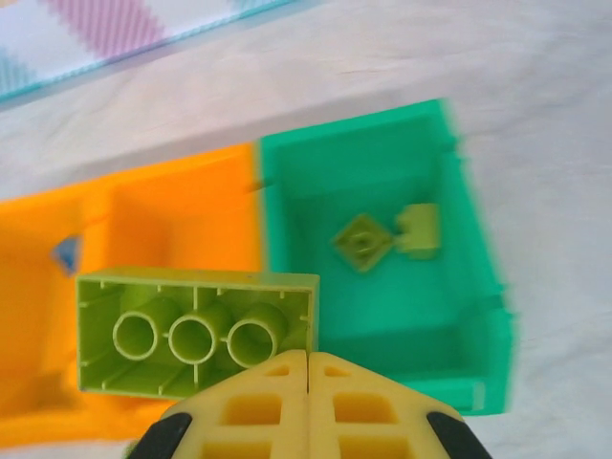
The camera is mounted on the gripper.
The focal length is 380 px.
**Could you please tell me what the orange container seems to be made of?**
Smooth, opaque plastic

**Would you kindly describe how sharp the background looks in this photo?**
Blurry and out of focus

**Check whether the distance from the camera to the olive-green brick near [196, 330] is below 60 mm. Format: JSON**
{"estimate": false}

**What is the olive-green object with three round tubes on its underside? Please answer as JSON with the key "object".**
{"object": "toy building brick"}

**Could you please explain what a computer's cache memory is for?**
It keeps frequently used data close to the processor so that it can be reached more quickly.

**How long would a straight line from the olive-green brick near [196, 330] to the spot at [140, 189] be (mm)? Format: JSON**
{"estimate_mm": 192}

